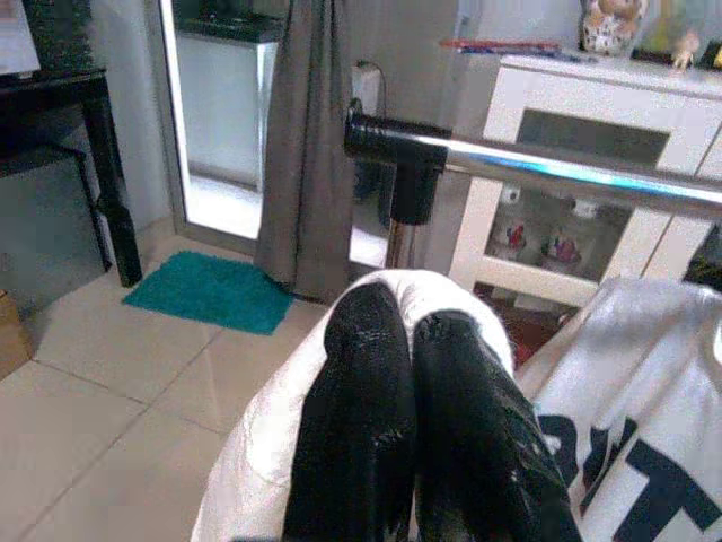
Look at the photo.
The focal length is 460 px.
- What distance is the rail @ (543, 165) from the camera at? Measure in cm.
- About 23.5 centimetres.
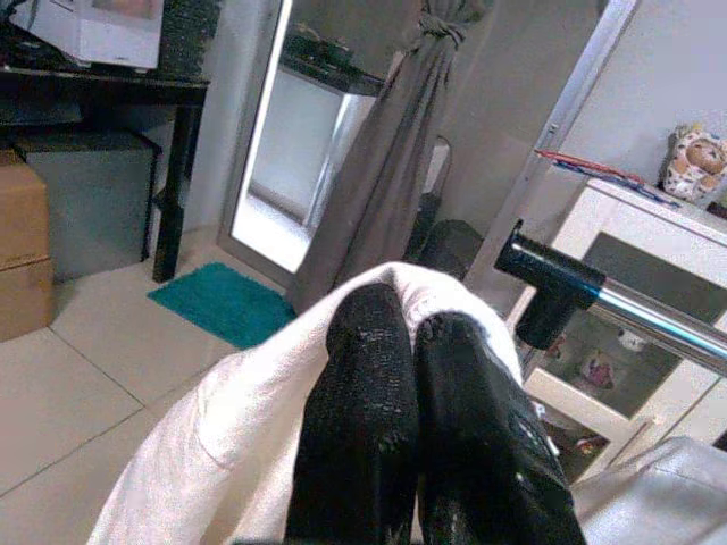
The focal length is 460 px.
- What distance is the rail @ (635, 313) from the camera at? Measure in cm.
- About 25.1 centimetres.
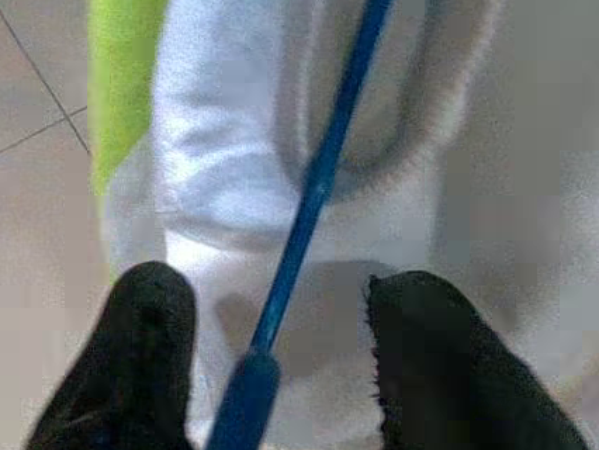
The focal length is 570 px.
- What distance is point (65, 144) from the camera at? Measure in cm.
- About 101.1 centimetres.
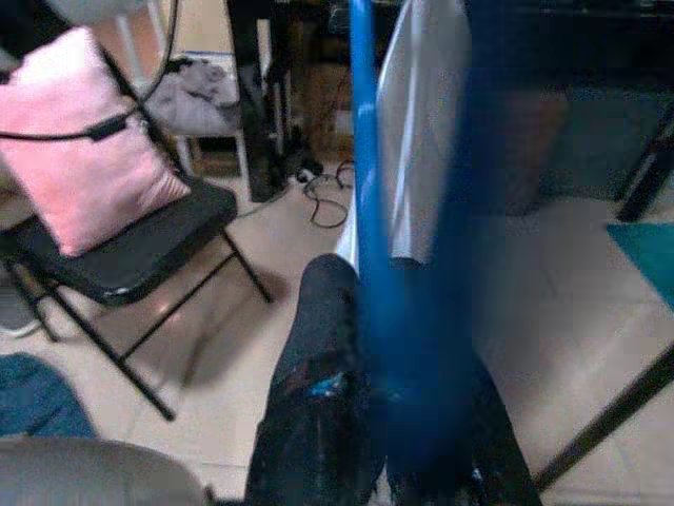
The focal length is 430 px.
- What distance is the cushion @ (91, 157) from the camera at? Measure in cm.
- About 83.8 centimetres.
